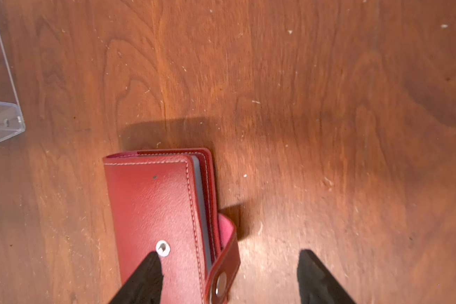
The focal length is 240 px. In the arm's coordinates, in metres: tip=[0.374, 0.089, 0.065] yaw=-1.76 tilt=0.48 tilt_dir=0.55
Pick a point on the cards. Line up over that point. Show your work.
Cards: pixel (202, 208)
Spot straight below the gripper: (256, 205)
Error right in the image ~ -0.027 m
Error up in the image ~ 0.003 m
Image right, in the arm's axes = (cos(yaw), sin(yaw)) = (cos(-1.76), sin(-1.76)) = (-0.188, -0.982)
Image up, in the arm's axes = (-sin(yaw), cos(yaw)) = (0.982, -0.188)
Move = error right * image right + error up * image up = -0.027 * (-0.188, -0.982) + 0.003 * (0.982, -0.188) = (0.008, 0.026) m
Goal = tip + move = (0.374, 0.089) + (0.008, 0.026) = (0.382, 0.115) m
Length of the move = sqrt(0.008**2 + 0.026**2) = 0.027 m
Already lined up (within 0.02 m)? 0.027 >= 0.02, so no
